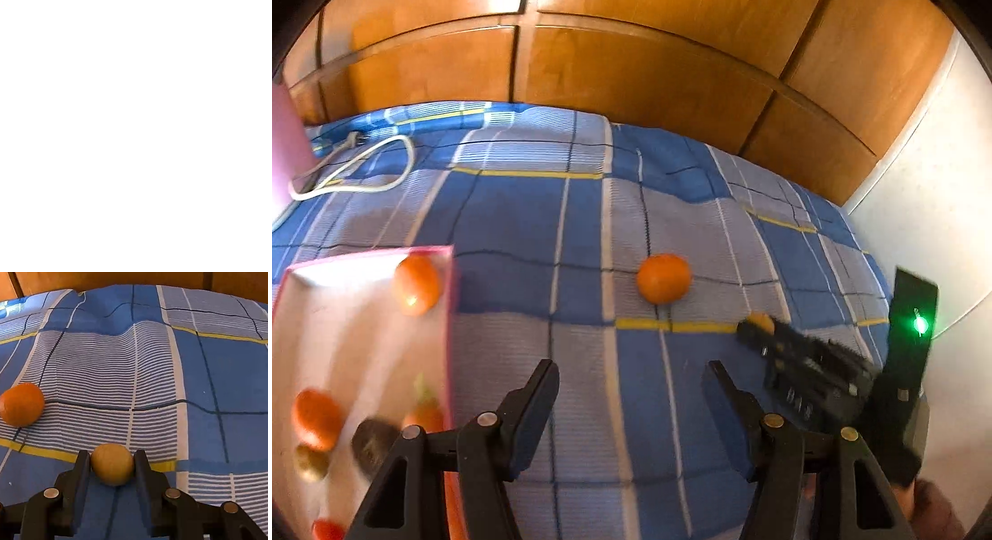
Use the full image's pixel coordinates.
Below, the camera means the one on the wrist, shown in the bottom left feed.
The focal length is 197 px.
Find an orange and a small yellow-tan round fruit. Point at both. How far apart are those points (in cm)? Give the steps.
Orange: at (21, 404), depth: about 14.3 cm
Small yellow-tan round fruit: at (112, 467), depth: about 10.7 cm
Gap across the image: about 8.0 cm
Depth gap = 14.3 - 10.7 = 3.6 cm
Total distance = sqrt(gap across the image^2 + depth gap^2) = sqrt(8.0^2 + 3.6^2) = 8.8 cm
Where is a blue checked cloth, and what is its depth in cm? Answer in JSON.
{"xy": [227, 388], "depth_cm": 15.2}
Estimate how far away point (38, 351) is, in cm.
22.8
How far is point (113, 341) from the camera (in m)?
0.216
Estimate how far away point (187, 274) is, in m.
0.283
